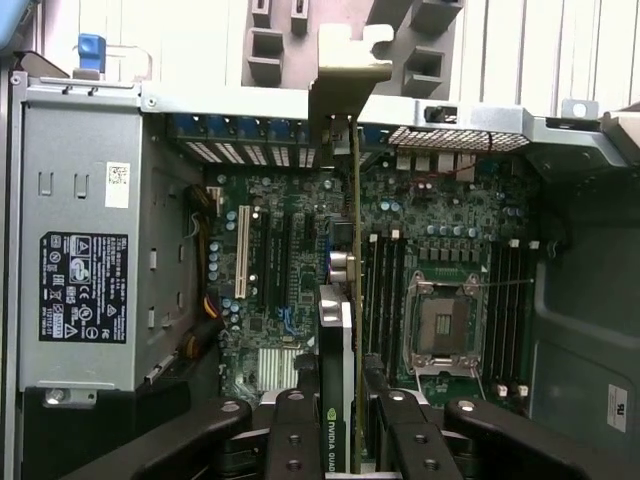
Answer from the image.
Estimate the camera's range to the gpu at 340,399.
12.8 cm
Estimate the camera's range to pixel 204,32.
38.8 cm
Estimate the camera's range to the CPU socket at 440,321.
38.6 cm
